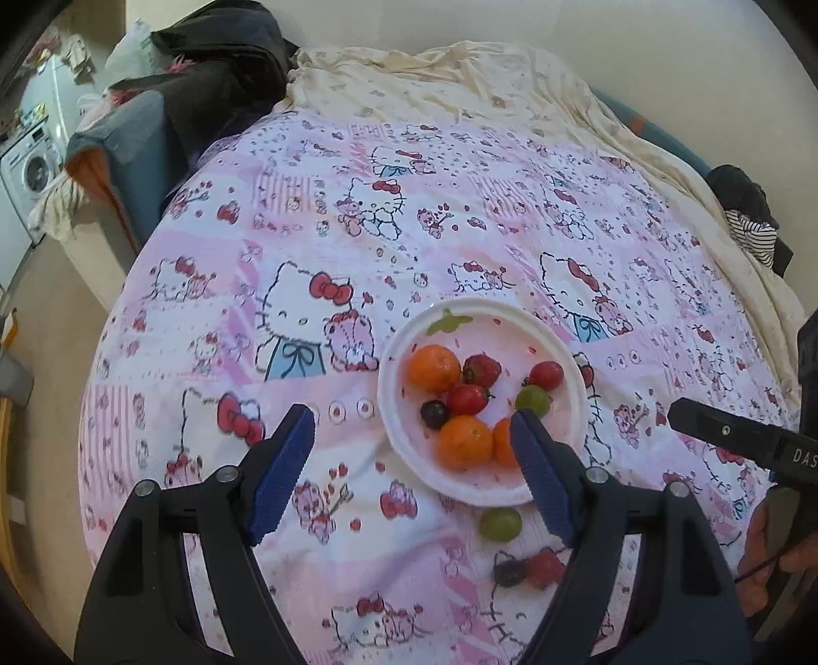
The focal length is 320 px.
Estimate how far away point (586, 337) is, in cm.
32.3
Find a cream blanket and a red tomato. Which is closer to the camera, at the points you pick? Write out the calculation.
Cream blanket: pixel (467, 82), depth: about 91.6 cm
Red tomato: pixel (467, 400), depth: about 24.9 cm
Comparison: 24.9 < 91.6
Closer to the camera: red tomato
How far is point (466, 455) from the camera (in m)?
0.22
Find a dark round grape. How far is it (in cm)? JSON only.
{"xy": [509, 573], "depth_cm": 18.1}
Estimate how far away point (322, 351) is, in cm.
26.0
